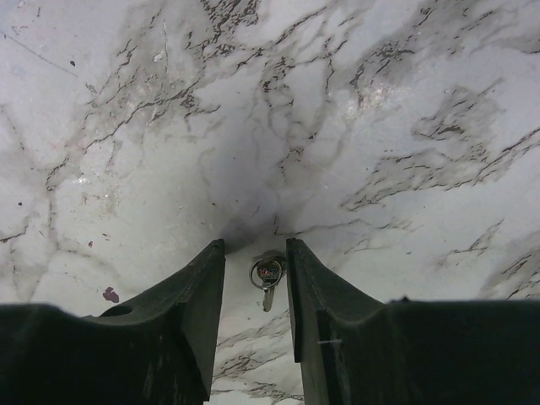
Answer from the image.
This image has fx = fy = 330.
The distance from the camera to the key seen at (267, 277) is 0.16 meters.
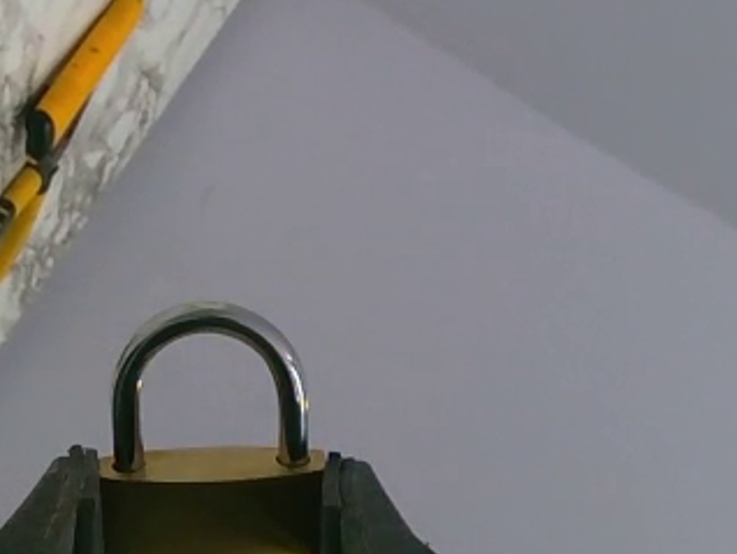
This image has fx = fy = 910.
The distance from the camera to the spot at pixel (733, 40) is 0.75 meters.
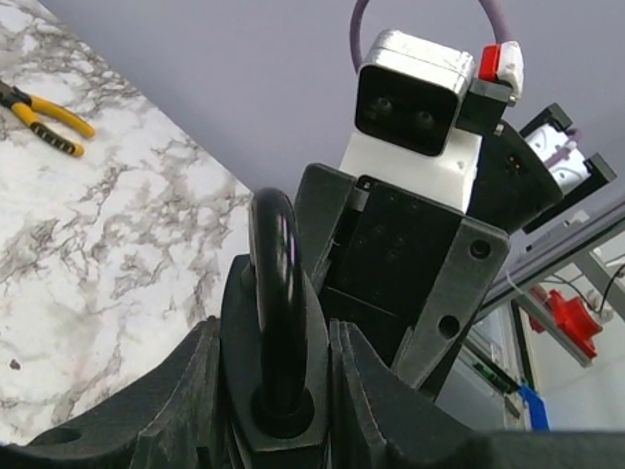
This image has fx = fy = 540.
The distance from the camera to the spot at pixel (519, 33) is 0.67 meters.
